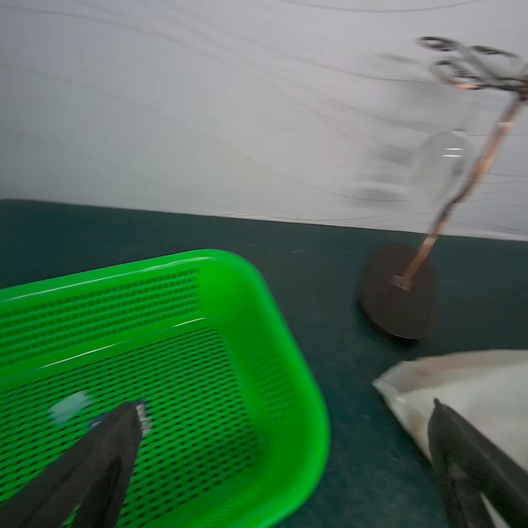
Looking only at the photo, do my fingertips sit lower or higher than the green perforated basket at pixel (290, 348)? lower
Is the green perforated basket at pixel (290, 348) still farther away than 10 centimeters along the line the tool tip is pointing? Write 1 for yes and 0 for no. 1
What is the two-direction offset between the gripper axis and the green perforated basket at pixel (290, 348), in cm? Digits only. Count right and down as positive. (0.8, 12.3)
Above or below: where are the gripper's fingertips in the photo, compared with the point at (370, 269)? below
